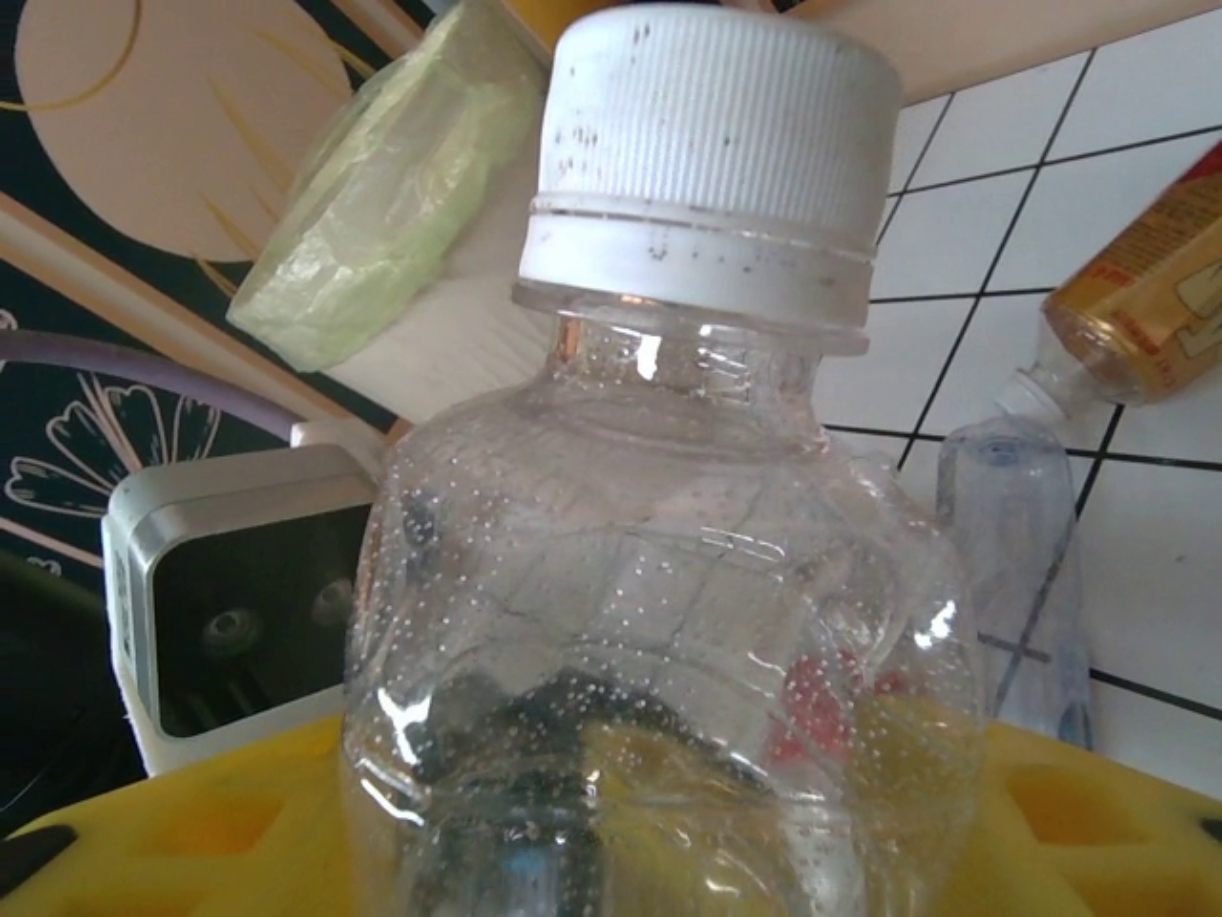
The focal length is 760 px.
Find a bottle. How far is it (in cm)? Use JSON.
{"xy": [1131, 329], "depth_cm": 30.9}
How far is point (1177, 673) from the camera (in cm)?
28.4
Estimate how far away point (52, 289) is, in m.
0.595
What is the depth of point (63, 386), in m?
0.605
